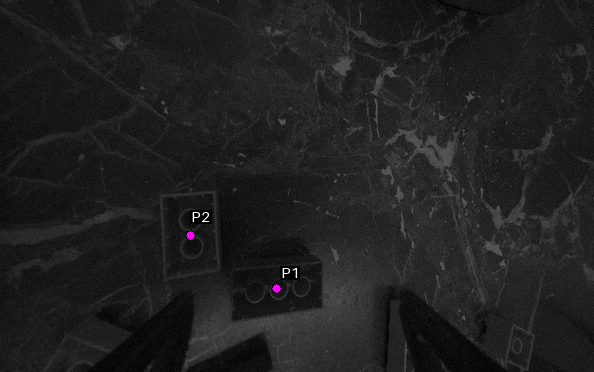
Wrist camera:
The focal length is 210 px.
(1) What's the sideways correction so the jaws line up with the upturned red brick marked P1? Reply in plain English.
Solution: About 13 millimeters to the left.
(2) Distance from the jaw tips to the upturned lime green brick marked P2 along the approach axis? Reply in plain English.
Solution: The upturned lime green brick marked P2 is 46 millimeters ahead.
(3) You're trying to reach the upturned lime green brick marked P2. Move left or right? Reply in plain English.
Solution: I'd say left.
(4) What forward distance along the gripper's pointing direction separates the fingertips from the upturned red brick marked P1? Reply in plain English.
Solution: Roughly 40 millimeters.
